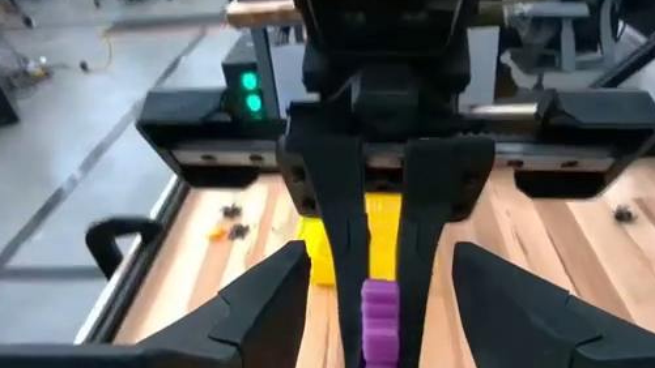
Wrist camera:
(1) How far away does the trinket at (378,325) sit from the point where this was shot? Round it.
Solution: The camera is 12 cm from the trinket at (378,325).
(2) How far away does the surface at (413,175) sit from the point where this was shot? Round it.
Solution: The camera is 14 cm from the surface at (413,175).
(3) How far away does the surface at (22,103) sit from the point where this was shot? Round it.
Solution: The camera is 324 cm from the surface at (22,103).
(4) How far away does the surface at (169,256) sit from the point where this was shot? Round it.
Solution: The camera is 55 cm from the surface at (169,256).
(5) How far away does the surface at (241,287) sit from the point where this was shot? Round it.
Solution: The camera is 8 cm from the surface at (241,287).
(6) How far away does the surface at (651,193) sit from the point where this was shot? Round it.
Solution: The camera is 55 cm from the surface at (651,193).
